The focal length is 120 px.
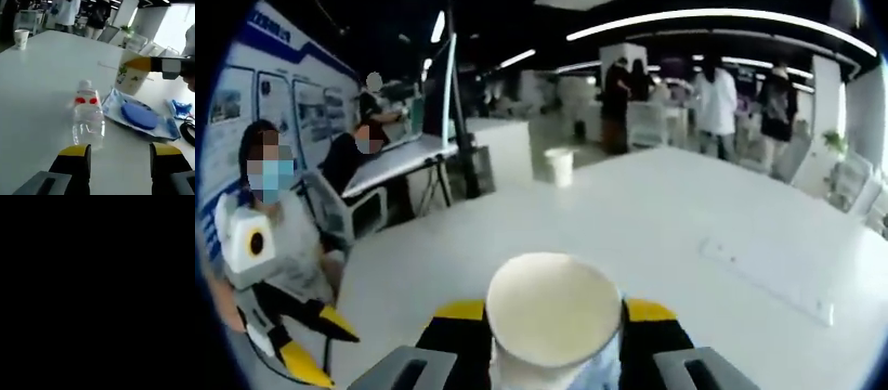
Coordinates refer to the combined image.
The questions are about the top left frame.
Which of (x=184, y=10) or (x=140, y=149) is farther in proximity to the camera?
(x=184, y=10)

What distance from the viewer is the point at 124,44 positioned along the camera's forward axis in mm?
3192

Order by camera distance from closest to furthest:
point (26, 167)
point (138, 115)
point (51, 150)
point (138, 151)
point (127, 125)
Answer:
point (26, 167)
point (51, 150)
point (138, 151)
point (127, 125)
point (138, 115)

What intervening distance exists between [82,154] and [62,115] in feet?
0.54

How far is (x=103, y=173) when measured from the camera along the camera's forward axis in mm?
169

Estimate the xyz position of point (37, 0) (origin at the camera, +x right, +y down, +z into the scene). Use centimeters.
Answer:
(-177.8, -253.9, 229.2)

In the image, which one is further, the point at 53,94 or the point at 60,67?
the point at 60,67

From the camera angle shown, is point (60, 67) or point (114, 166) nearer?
point (114, 166)

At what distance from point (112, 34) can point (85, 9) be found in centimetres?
210.7

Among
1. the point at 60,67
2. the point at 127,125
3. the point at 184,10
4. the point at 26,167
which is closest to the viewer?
the point at 26,167

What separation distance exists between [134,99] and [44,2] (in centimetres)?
354.9

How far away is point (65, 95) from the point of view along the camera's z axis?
0.30 metres

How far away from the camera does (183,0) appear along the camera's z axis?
7.520 feet

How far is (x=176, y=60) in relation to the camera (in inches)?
6.33

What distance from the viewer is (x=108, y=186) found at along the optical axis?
0.15 meters

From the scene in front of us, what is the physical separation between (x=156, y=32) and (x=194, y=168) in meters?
4.78

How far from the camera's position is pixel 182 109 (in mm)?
383

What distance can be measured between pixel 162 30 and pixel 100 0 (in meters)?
2.63

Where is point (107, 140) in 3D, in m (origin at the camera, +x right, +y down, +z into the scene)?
(0.018, 0.082, 0.227)

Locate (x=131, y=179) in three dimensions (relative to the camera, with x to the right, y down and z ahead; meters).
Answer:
(0.050, 0.136, 0.167)

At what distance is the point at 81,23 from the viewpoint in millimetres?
2930

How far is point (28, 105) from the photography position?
0.24 metres

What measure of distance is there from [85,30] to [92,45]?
82.48 inches
